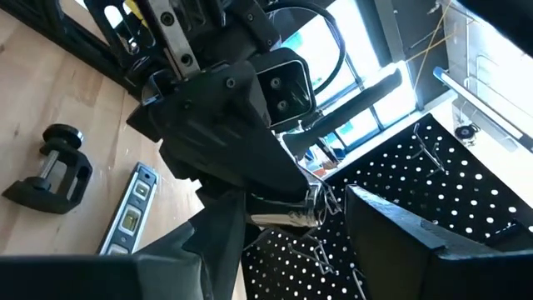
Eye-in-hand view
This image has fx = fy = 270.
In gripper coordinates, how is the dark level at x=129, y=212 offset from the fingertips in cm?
20.5 centimetres to the left; 15.2 centimetres down; 21.7 centimetres forward
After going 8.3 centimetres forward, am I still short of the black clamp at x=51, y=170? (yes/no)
Yes
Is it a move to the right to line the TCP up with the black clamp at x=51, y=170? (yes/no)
No
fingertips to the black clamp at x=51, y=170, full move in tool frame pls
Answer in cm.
26.6 centimetres to the left; 7.4 centimetres down; 18.4 centimetres forward
